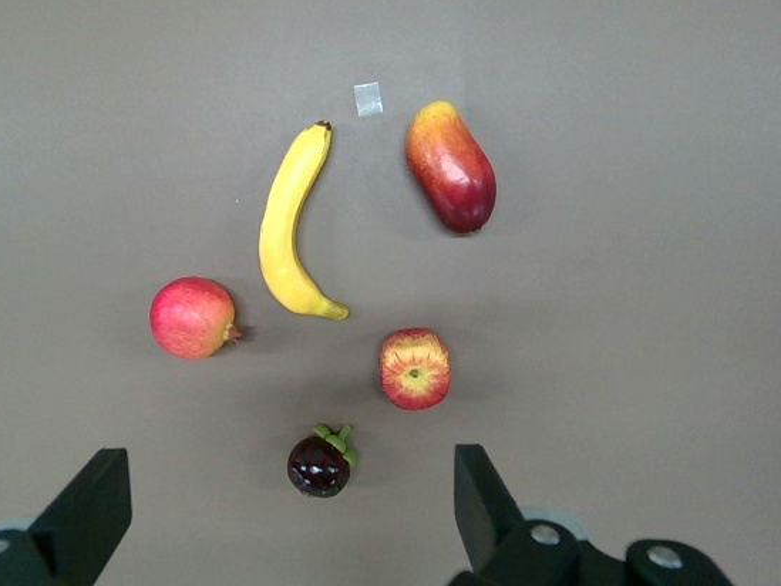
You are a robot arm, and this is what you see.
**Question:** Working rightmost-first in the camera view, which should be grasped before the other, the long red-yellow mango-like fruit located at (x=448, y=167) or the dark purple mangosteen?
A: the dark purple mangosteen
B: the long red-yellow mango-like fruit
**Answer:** B

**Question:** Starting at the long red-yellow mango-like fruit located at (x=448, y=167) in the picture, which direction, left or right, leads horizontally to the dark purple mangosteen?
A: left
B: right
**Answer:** A

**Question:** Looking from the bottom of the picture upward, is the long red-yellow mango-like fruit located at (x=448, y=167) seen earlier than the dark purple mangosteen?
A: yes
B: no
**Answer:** B

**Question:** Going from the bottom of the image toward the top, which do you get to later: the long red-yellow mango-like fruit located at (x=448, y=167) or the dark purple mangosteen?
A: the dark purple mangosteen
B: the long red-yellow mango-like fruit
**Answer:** B

